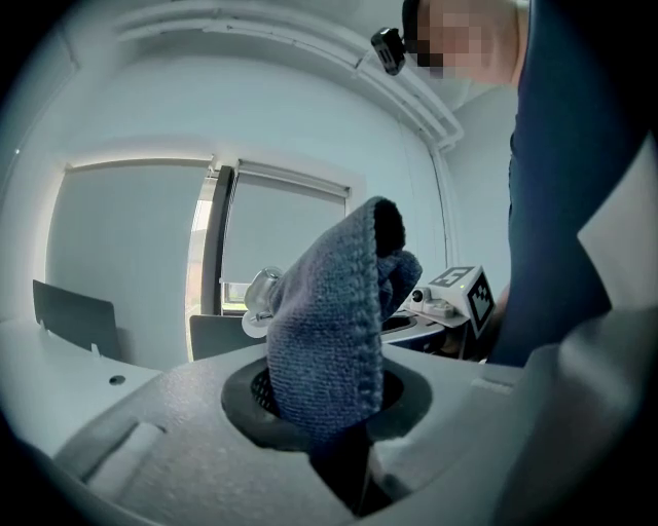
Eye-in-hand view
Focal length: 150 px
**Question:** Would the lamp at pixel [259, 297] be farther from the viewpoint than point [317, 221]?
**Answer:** no

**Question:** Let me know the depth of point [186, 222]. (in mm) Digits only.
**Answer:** 555

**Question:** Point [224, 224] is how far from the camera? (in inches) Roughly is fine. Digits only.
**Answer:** 28

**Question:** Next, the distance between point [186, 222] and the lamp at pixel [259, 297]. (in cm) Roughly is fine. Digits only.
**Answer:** 71

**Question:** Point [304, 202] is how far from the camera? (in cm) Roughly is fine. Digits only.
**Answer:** 86

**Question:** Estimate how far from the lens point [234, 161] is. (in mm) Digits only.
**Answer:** 687

